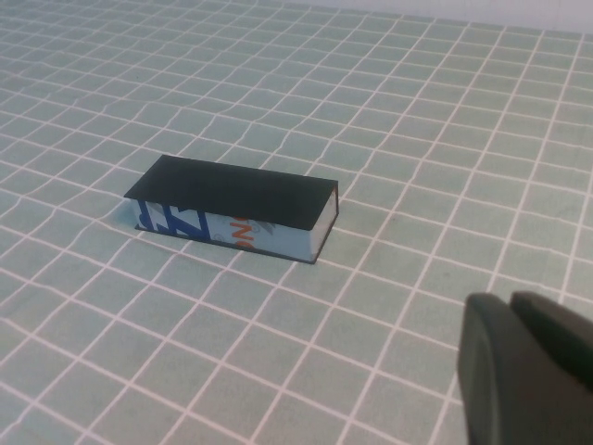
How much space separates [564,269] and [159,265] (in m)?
0.33

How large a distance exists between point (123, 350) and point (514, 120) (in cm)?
47.2

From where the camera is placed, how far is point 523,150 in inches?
22.69

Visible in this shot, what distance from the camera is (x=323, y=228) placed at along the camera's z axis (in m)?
0.48

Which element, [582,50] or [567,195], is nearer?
[567,195]

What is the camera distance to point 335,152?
1.990 ft

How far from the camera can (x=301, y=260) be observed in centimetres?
47.6

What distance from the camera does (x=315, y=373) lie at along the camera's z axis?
1.287 ft

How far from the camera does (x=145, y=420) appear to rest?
0.38 m

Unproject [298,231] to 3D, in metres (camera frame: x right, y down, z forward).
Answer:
(0.003, -0.003, 0.450)

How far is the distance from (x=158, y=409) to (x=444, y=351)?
200 mm

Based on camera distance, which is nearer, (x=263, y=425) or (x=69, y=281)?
(x=263, y=425)

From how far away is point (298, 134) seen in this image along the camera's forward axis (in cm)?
64.3

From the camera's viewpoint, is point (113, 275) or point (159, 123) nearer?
point (113, 275)

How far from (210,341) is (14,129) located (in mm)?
462

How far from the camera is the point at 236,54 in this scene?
2.738 ft

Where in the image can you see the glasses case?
(233, 192)

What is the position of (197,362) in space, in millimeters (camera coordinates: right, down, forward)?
(-70, 93, 408)
